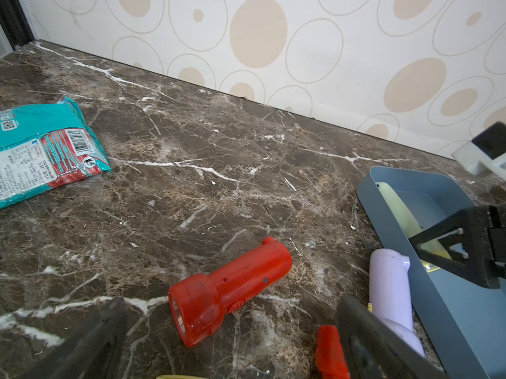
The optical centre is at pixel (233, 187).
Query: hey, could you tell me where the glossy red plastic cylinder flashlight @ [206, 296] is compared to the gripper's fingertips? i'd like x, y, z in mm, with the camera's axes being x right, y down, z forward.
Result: (-20, 29, 72)
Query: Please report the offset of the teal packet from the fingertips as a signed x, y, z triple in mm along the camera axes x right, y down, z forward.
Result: (-229, -81, 118)
